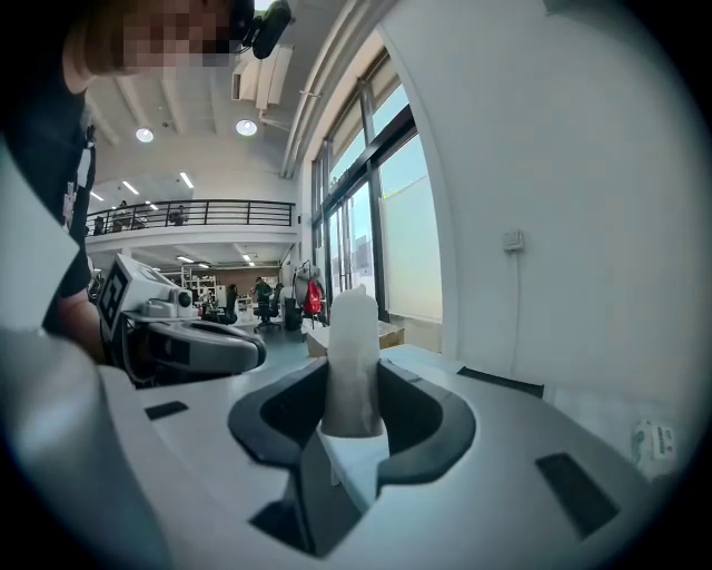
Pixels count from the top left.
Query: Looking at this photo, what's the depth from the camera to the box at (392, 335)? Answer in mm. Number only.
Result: 1261
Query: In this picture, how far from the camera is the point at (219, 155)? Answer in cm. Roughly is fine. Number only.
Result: 365
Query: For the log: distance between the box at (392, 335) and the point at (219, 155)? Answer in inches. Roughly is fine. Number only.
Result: 265
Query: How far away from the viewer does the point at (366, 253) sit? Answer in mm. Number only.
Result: 2163
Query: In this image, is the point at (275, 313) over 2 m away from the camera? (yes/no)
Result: yes
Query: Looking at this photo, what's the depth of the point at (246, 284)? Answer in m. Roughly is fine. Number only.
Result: 5.03
